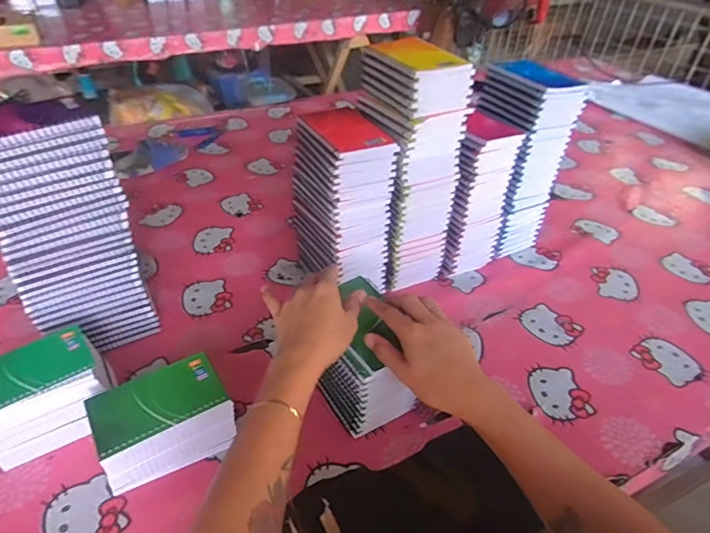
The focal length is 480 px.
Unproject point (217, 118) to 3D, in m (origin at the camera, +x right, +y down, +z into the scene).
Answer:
(-0.370, -0.399, 1.281)

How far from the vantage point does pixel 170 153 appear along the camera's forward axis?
3.535 feet

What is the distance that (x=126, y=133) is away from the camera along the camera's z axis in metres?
1.140

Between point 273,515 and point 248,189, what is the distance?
0.766 m

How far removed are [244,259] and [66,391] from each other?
1.221 ft

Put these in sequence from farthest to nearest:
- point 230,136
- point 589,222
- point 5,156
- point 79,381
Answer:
1. point 230,136
2. point 589,222
3. point 79,381
4. point 5,156

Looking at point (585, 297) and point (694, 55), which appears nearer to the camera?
point (585, 297)

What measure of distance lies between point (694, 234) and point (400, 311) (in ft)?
2.582

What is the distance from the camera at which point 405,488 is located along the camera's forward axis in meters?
0.526

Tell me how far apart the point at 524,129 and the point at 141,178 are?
76.4 cm

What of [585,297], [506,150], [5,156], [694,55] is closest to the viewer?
[5,156]

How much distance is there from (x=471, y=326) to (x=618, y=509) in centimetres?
34.0

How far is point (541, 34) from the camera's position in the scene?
2365 mm

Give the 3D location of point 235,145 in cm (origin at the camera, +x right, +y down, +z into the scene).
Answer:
(-29.7, -29.9, 117.9)

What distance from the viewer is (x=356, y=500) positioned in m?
0.513

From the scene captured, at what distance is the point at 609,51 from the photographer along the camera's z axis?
2.091 meters

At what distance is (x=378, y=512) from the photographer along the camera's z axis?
50.6 centimetres

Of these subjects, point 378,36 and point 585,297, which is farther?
point 378,36

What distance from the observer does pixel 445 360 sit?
47.2cm

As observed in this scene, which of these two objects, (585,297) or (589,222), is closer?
(585,297)

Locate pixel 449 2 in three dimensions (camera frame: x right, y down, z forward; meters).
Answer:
(0.500, -1.403, 2.569)

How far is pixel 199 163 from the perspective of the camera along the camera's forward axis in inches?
43.29

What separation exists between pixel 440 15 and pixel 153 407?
2545 millimetres
